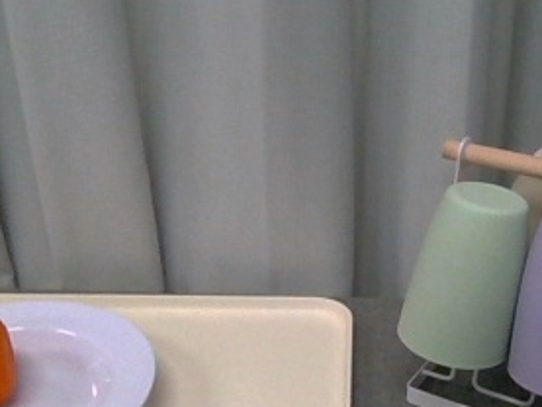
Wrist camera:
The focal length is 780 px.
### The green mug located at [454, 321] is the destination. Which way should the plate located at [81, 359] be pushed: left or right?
right

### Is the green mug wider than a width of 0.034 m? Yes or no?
yes

